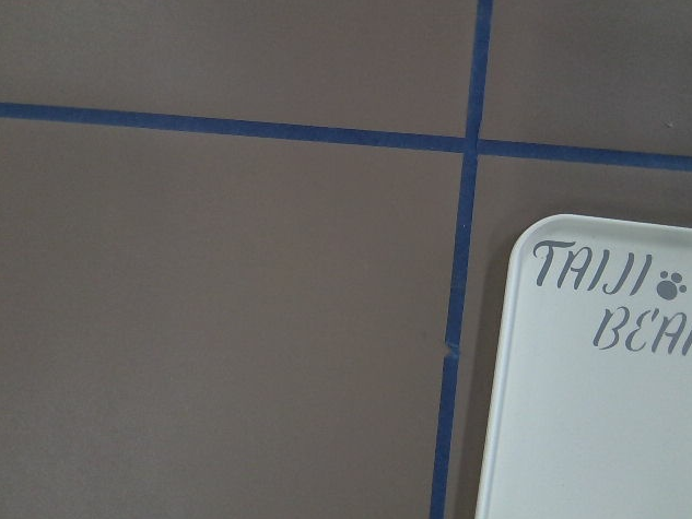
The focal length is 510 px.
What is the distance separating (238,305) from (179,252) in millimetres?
53

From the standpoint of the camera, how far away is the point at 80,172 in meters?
0.337

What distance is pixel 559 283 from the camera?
0.334 m

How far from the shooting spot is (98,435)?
0.347 meters

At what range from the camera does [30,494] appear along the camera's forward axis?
35.0 cm

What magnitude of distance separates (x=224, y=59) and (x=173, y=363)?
20.4cm

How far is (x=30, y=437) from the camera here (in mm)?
348

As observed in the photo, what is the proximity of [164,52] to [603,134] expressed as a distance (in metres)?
0.291

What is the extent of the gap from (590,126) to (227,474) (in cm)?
33.6

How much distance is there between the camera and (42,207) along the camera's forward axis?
339 millimetres

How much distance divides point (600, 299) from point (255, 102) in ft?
0.858

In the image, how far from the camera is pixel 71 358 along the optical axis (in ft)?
1.131

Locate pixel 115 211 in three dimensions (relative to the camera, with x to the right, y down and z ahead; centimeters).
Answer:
(-15.3, -3.2, 33.8)

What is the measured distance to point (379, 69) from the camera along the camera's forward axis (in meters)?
0.330

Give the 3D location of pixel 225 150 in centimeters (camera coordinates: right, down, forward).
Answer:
(-7.9, -7.2, 33.5)

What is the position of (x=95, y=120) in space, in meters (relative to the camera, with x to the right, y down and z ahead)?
(-0.165, -0.092, 0.335)

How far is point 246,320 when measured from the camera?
0.341 metres

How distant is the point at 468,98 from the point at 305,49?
11.0 cm
